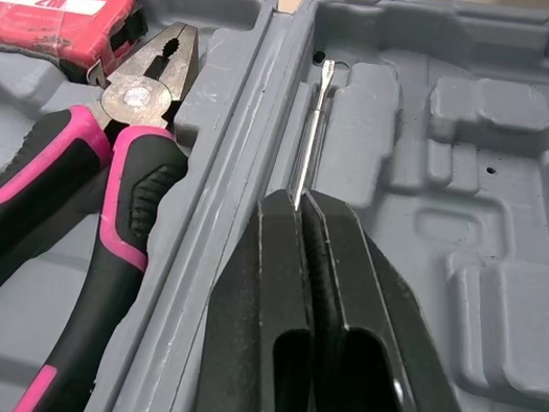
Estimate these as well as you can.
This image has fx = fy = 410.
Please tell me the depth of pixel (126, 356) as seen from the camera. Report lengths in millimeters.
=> 79 mm
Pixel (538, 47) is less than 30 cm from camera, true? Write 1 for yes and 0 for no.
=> 1
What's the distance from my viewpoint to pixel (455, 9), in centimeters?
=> 14.4 cm
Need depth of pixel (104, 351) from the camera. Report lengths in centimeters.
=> 8.0 cm
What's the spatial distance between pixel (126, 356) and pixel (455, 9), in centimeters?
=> 14.9 cm
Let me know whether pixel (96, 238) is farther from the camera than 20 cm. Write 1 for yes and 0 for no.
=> 0
